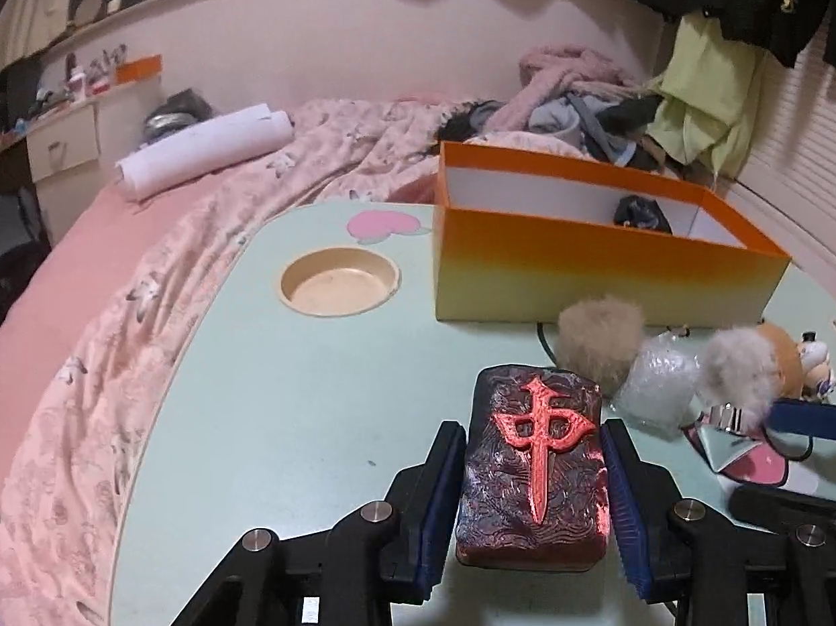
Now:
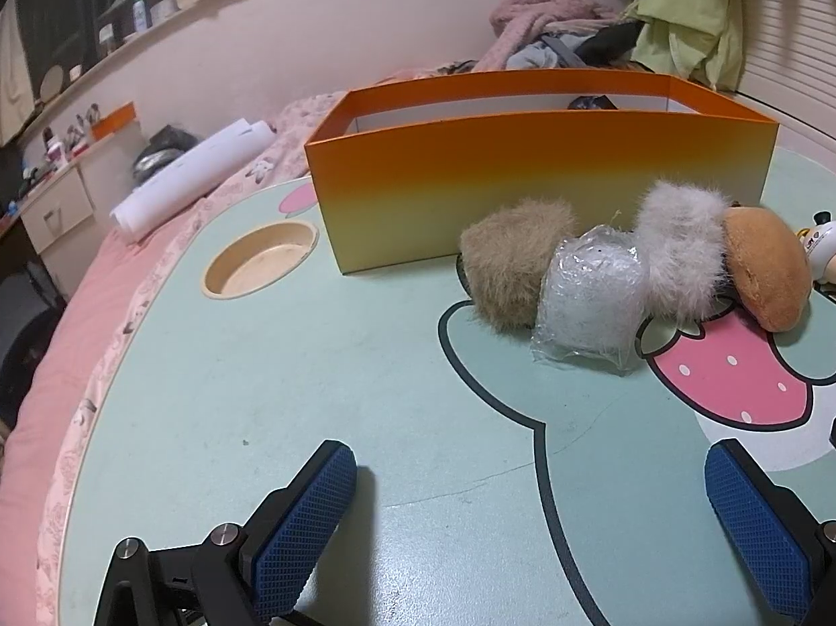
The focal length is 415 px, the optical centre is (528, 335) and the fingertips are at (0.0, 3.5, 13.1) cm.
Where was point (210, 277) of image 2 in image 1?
[284, 284]
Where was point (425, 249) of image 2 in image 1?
[513, 314]
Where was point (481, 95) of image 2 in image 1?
[552, 175]
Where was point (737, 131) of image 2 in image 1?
[762, 261]
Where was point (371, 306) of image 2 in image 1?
[467, 356]
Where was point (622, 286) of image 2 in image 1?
[688, 382]
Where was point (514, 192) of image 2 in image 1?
[595, 283]
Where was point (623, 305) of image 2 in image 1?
[683, 394]
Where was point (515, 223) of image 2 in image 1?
[604, 315]
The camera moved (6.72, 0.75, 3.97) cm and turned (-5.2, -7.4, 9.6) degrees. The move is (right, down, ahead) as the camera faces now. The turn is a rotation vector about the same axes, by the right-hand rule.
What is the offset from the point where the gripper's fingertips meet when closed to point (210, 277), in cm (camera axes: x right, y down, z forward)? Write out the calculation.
Same point in image 1: (284, 284)
Lens distortion: too large to triangulate
Depth by eye ≈ 19.4 cm
Right of the camera ≈ -19.2 cm
Down from the camera ≈ -3.5 cm
From the fingertips = (right, down, depth) - fingertips = (-19.2, -3.5, 19.4) - (0.0, 3.5, 13.1) = (-19.2, -7.0, 6.3) cm
Between the fingers? no
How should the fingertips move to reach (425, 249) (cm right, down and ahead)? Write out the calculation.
Same point in image 1: (513, 314)
Lens distortion: small
With the camera's turn undone = (513, 314) rotated by (5.2, 7.4, -9.6) degrees = (560, 274)
Shift in x = 560 - 425 = 135 px
Pixels from centre = 560 - 528 = 32 px
Depth = (focal length · move right - pixels from centre · move ahead) / shift = (415 · 6.72 - 32 · 3.97) / 135 = (2788.8 - 127.04) / 135 = 2661.76 / 135 = 19.7 cm
Right of the camera ≈ -5.0 cm
Down from the camera ≈ -4.2 cm
From the fingertips = (right, down, depth) - fingertips = (-5.0, -4.2, 19.7) - (0.0, 3.5, 13.1) = (-5.0, -7.7, 6.6) cm
Between the fingers? no
